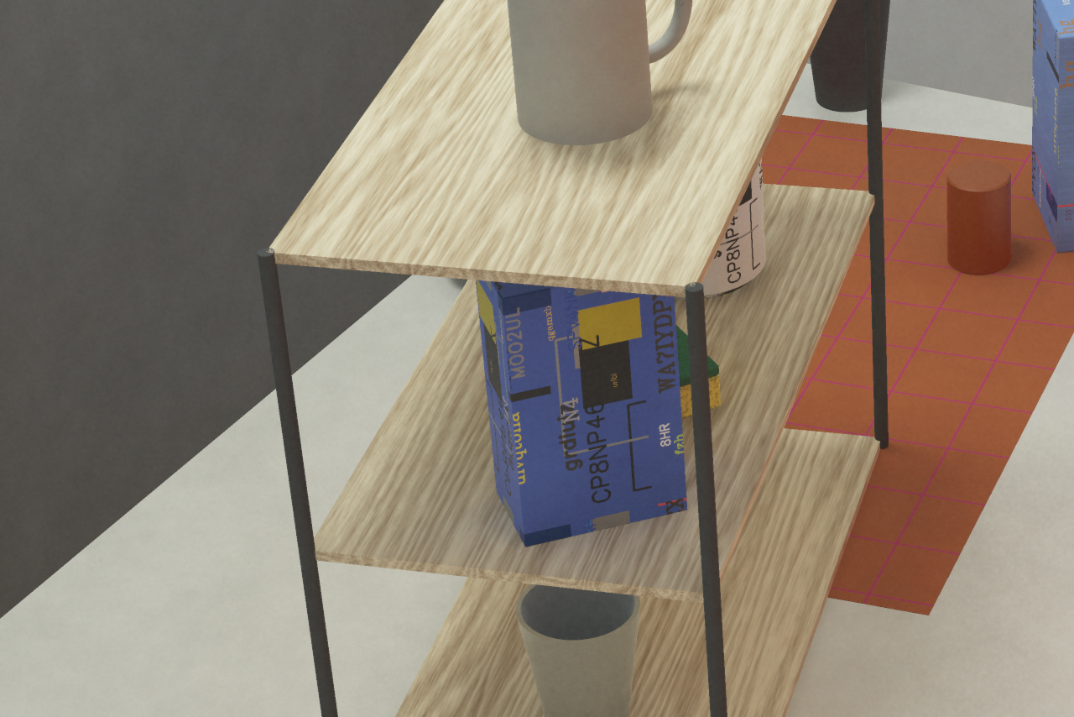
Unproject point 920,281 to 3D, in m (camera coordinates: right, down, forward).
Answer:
(0.282, -0.056, 2.343)

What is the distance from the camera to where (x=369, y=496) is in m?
1.80

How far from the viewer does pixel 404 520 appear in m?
1.78

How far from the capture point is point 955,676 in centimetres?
194.1

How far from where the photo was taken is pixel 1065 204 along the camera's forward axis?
2.34 meters

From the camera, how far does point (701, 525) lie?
1.67 metres

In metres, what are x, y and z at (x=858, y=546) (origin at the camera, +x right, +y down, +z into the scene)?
(0.208, 0.121, 2.064)

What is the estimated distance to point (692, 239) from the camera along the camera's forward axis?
164.1 centimetres

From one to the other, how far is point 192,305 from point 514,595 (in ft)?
2.18

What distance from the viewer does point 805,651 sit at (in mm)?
1963

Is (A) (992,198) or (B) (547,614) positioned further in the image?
(A) (992,198)

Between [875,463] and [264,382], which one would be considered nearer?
[875,463]

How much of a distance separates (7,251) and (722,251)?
0.68 m

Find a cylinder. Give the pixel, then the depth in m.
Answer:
[978, 217], 2.318 m

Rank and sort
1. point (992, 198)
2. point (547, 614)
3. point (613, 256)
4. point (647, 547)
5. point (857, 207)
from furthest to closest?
point (992, 198) → point (857, 207) → point (547, 614) → point (647, 547) → point (613, 256)

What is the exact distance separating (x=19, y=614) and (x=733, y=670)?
1.547 feet

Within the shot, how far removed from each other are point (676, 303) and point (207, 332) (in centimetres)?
76.9

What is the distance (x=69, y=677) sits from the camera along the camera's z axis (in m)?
2.01
